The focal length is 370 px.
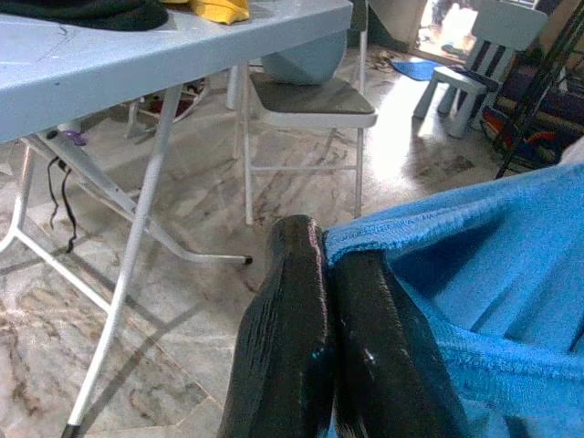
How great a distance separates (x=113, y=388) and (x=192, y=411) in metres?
0.190

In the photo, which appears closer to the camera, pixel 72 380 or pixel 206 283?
pixel 72 380

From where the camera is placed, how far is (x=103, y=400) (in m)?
0.808

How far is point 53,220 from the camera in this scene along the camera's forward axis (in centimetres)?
118.5

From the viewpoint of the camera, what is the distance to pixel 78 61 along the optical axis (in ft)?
1.120

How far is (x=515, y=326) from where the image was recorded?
0.101 meters

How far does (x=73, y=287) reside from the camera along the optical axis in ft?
3.310

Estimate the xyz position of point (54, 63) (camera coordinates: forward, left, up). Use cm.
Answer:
(33.2, 21.6, 14.1)

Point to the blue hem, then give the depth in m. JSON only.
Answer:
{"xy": [439, 228], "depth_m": 0.081}

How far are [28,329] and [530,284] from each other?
1108mm

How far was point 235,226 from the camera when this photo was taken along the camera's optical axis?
1.276 m

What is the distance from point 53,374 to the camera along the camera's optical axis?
83.7cm

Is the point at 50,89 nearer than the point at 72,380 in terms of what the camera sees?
Yes

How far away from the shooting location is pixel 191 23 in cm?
47.8

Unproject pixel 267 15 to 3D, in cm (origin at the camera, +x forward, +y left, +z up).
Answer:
(54.4, 3.7, 30.2)

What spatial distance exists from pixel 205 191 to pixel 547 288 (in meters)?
1.365

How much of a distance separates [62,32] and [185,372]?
0.746 meters

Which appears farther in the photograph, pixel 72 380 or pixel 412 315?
pixel 72 380
